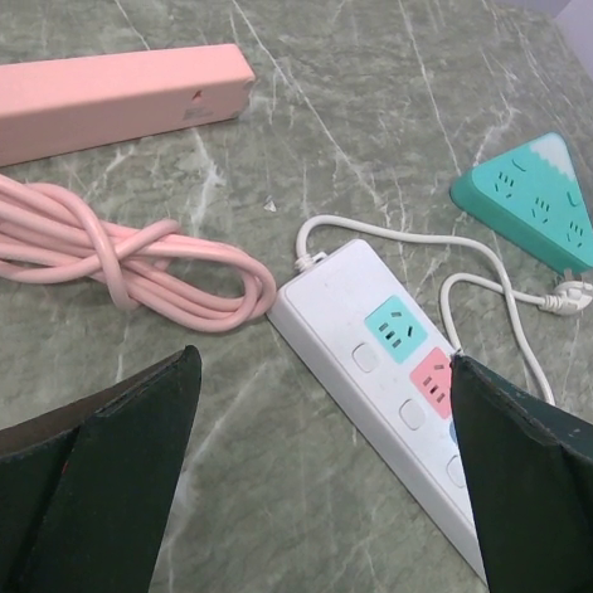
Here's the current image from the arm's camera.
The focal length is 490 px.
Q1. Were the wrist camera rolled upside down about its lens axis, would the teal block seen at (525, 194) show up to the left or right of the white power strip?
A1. left

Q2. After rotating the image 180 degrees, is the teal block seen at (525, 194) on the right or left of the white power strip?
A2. left

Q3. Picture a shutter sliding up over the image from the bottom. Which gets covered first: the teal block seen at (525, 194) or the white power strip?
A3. the white power strip

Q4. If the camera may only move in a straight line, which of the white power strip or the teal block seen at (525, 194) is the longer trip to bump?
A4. the teal block

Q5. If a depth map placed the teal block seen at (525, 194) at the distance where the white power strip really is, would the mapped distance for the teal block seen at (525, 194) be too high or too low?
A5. too low

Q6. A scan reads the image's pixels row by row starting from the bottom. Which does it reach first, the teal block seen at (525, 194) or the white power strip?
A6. the white power strip

